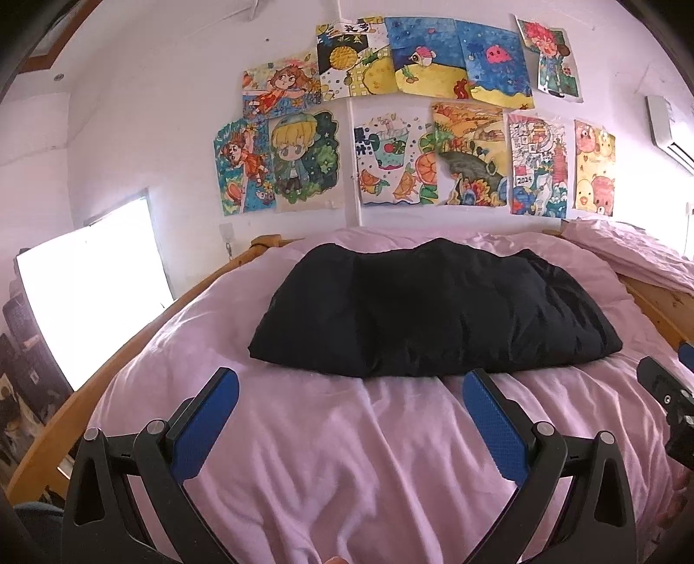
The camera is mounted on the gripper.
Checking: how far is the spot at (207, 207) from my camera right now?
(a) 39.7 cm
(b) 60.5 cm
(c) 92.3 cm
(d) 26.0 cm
(c) 92.3 cm

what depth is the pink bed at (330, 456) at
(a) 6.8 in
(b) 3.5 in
(a) 6.8 in

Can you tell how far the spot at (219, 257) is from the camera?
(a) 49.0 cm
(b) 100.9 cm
(b) 100.9 cm

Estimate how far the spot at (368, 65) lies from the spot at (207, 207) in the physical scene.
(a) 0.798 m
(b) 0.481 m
(a) 0.798 m

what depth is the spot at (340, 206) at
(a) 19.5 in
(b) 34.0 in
(b) 34.0 in

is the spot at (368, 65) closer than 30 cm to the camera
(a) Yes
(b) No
(b) No

